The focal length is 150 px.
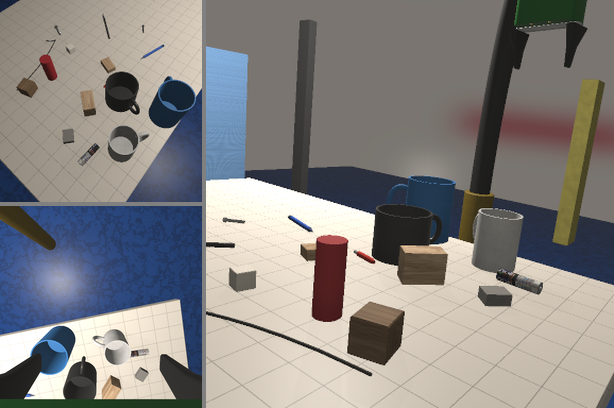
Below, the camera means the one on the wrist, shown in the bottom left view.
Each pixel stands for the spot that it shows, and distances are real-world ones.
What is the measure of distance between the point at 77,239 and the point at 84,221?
0.425 feet

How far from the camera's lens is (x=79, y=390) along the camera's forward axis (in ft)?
1.535

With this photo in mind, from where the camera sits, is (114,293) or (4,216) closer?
(4,216)

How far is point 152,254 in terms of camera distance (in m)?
1.086

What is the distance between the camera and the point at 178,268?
110.6 centimetres

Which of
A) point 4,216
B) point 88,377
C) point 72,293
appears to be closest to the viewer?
point 88,377

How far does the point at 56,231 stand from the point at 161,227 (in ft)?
2.526

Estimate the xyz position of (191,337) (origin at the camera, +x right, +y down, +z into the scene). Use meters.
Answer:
(0.748, 0.253, 1.202)

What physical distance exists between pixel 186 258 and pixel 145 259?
316mm

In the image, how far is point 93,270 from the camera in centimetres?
110.0

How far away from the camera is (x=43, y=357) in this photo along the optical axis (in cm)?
40.1

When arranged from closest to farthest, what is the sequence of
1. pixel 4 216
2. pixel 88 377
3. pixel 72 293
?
pixel 88 377
pixel 4 216
pixel 72 293

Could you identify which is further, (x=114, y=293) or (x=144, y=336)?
(x=114, y=293)

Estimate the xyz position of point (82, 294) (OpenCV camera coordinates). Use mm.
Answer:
(-142, -97, 1129)

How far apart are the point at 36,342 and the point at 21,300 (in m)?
0.799

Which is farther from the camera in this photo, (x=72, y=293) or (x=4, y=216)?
(x=72, y=293)

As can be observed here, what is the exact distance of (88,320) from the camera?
0.453m

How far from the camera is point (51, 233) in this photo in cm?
105.2

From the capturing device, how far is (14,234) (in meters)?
1.049

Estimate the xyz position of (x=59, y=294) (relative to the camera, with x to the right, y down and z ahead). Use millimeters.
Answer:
(-320, -99, 1126)

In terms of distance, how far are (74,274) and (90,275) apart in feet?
0.381

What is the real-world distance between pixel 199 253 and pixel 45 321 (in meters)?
1.299

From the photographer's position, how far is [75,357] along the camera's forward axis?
0.473 m
